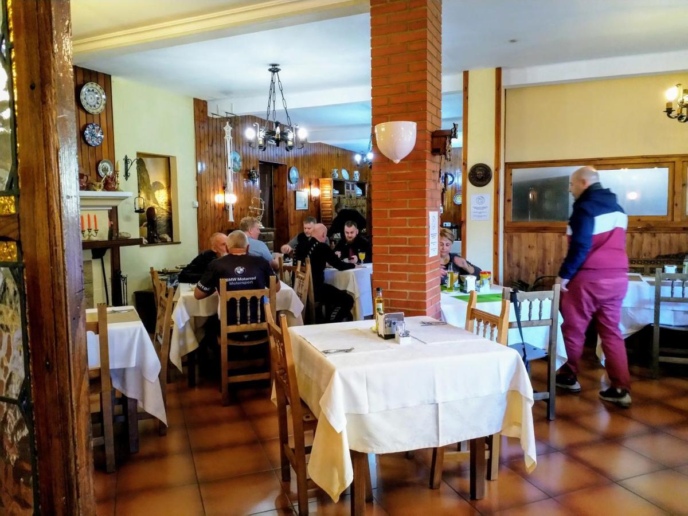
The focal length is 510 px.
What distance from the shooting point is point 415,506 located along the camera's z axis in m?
2.45

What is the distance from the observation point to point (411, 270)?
3.65 metres

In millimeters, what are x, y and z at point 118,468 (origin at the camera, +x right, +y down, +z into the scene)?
(-1271, 1184, 2881)

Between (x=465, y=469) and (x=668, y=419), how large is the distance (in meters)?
1.64

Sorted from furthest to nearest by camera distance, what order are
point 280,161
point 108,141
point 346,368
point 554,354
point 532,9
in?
point 280,161 → point 108,141 → point 532,9 → point 554,354 → point 346,368

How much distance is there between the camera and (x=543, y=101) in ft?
21.6

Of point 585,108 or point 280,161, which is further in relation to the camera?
point 280,161

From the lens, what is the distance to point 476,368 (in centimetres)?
227

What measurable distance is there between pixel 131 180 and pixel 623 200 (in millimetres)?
6308

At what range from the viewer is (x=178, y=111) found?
740 cm

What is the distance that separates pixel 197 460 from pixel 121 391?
0.63 metres

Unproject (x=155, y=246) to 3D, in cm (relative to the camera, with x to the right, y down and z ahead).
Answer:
(-262, -15, 709)

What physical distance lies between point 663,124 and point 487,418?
5.52 meters

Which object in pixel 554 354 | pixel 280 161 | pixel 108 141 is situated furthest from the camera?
pixel 280 161

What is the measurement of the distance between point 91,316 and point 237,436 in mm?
1195

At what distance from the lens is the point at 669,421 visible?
340 cm

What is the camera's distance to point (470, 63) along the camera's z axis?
6109 millimetres

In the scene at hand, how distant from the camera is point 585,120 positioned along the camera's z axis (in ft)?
21.1

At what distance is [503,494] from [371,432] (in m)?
0.90

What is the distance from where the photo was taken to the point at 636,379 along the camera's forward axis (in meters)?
4.24

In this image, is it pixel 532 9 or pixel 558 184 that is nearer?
pixel 532 9

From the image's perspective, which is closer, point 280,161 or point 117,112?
point 117,112

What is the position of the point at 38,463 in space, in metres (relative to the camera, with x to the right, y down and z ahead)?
(-0.72, 0.48, 1.20)
